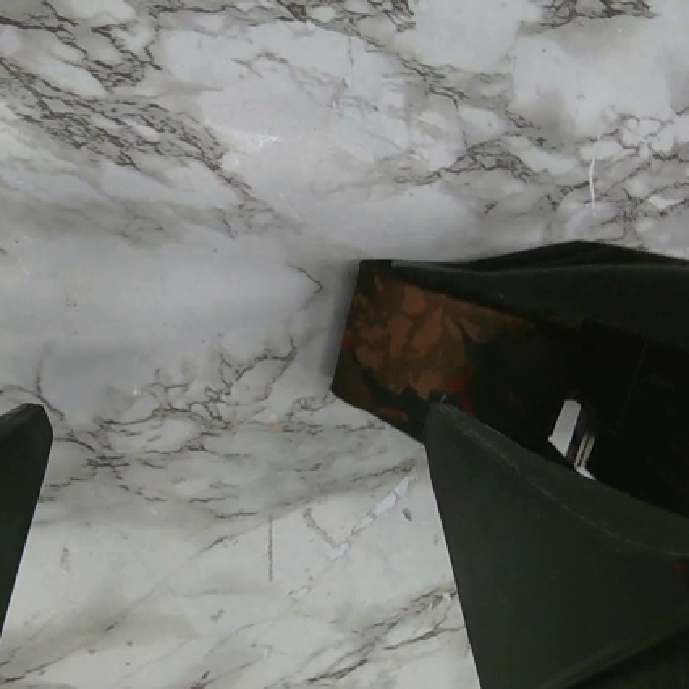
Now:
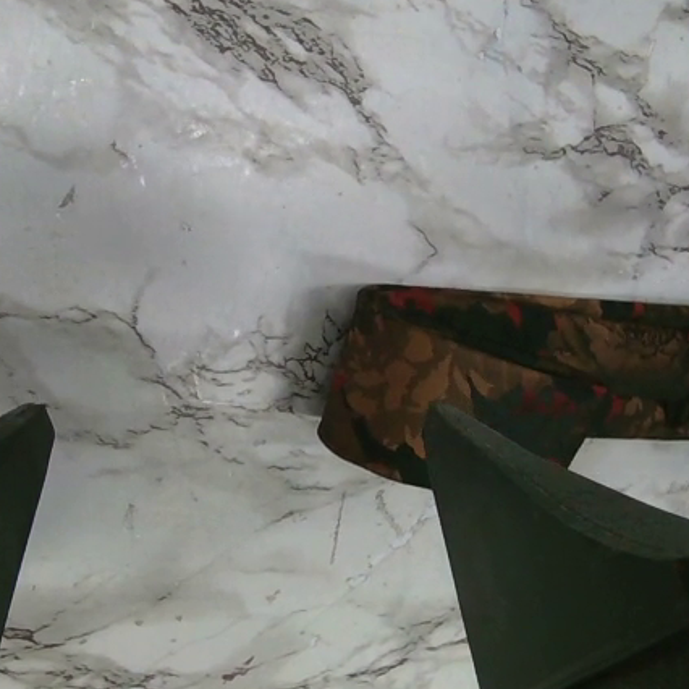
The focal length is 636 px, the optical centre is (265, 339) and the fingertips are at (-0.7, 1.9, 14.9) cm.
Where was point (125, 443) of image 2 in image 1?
[49, 497]
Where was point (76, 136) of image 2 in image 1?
out of view
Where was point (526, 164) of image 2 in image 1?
[400, 192]
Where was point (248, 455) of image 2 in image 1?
[169, 492]
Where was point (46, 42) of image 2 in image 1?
out of view
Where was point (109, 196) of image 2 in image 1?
out of view
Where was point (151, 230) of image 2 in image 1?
[40, 310]
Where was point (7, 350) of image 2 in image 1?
out of view
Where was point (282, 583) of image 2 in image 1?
[224, 602]
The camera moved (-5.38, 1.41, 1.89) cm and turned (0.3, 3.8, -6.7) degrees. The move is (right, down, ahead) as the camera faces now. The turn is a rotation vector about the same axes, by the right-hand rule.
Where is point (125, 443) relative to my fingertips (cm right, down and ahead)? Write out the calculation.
In image 1: (49, 497)
Lens distortion: small
Corrected for the turn = (49, 497) rotated by (-0.3, -3.8, 6.7) degrees = (-17, 475)
Disparity in x = -17 - 125 = -142 px
Pixels from centre = -17 - 265 = -282 px
Depth = (focal length × move right - pixels from centre × move ahead) / disparity = (636 × (-5.38) - (-282) × 1.89) / (-142) = (-3421.68 - (-532.98)) / (-142) = -2888.7 / (-142) = 20.3 cm
Right of the camera = (x - centre x) × depth / focal length = (125 - 265) × 20.3 / 636 = -4.5 cm
Down from the camera = (y - centre y) × depth / focal length = (443 - 339) × 20.3 / 636 = 3.3 cm
Offset = (right, down, depth) - fingertips = (-4.5, 3.3, 20.3) - (-0.7, 1.9, 14.9) = (-3.8, 1.4, 5.4) cm
Is that point where the fingertips would close? no
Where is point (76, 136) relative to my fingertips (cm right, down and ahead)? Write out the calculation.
In image 1: out of view, so can't triangulate
Depth ≈ 17.2 cm
Right of the camera = (x - centre x) × depth / focal length = (76 - 265) × 17.2 / 636 = -5.1 cm
Down from the camera = (y - centre y) × depth / focal length = (136 - 339) × 17.2 / 636 = -5.5 cm
Offset = (right, down, depth) - fingertips = (-5.1, -5.5, 17.2) - (-0.7, 1.9, 14.9) = (-4.4, -7.4, 2.3) cm
Is that point where the fingertips would close? no
